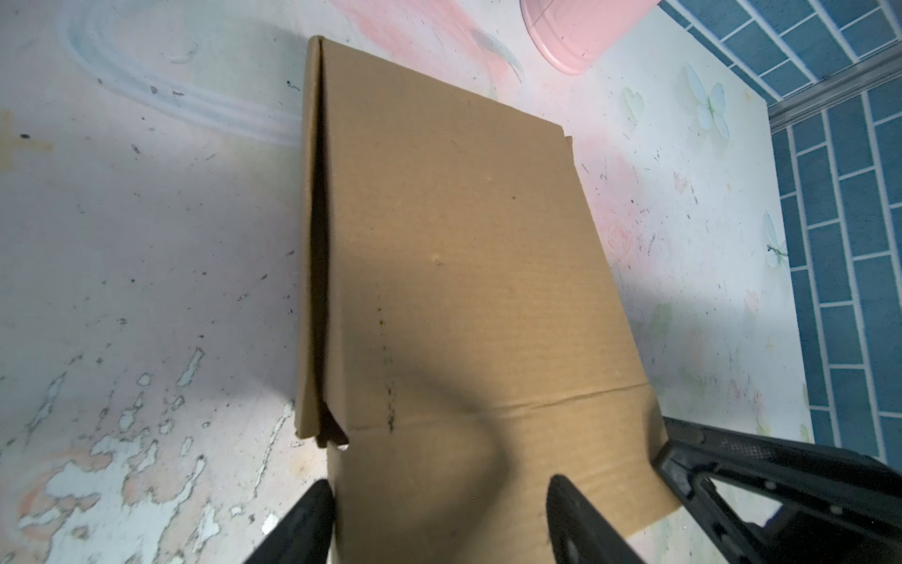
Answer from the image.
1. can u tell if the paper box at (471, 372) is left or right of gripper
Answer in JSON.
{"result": "right"}
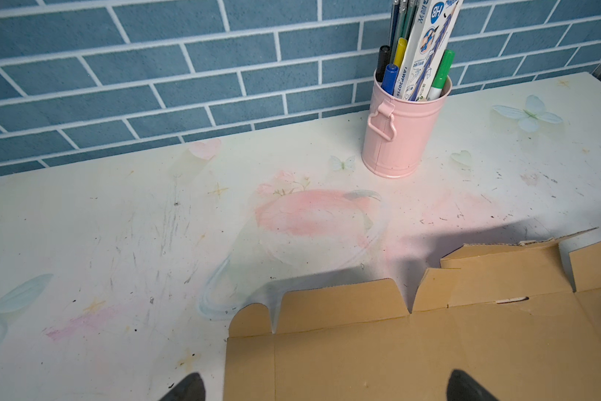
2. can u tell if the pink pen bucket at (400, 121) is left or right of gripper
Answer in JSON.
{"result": "right"}
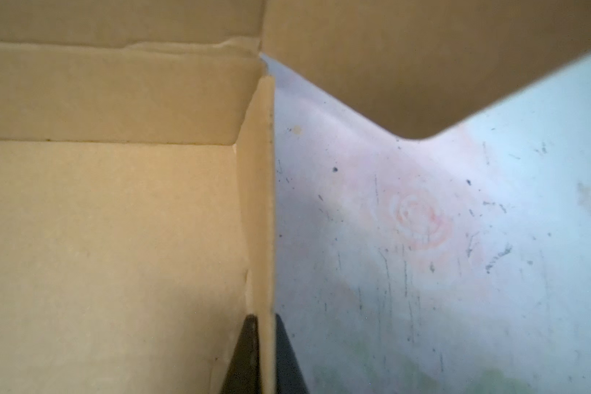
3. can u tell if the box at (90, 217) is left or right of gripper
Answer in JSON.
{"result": "left"}
